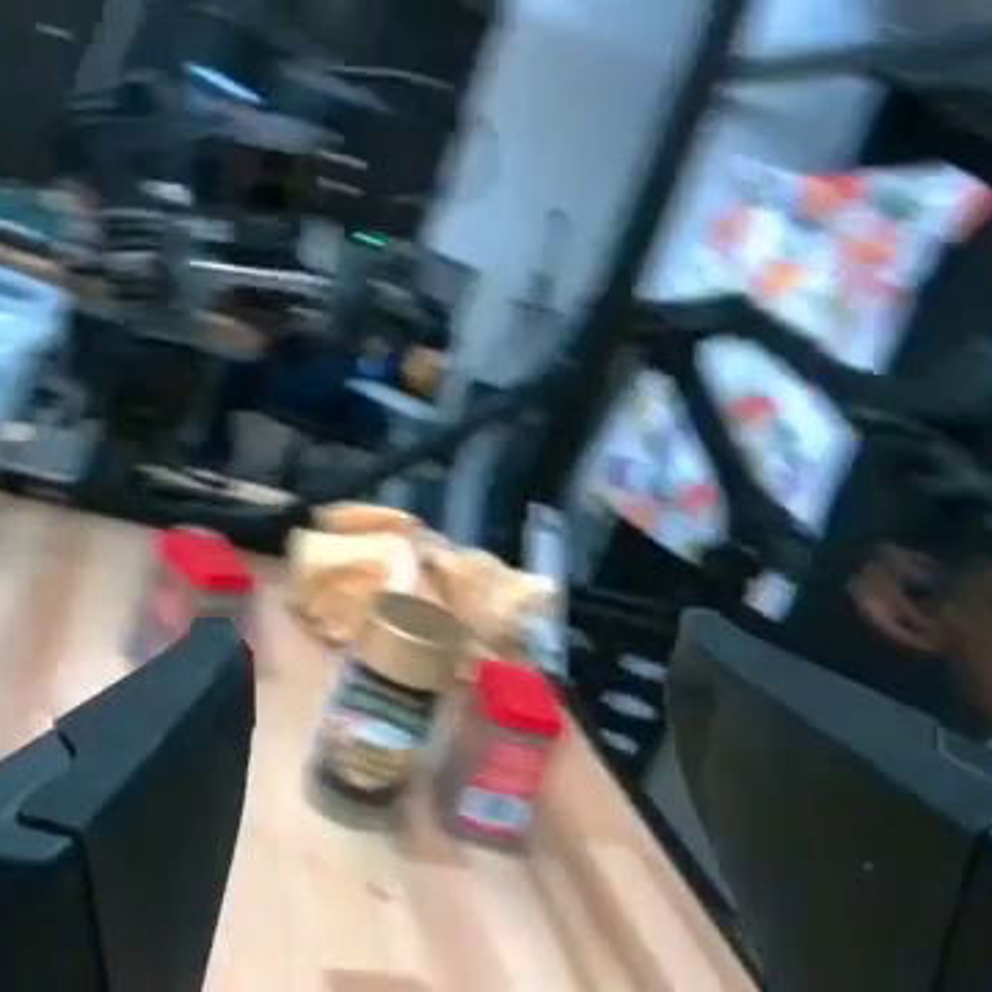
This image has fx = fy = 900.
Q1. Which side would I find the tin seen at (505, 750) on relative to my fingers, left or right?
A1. right

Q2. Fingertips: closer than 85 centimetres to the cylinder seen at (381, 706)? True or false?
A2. True.

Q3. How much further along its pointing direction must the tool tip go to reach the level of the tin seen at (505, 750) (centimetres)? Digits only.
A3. 30.0

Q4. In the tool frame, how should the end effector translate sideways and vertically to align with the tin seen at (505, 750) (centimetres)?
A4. 5.7 to the right / 22.5 down

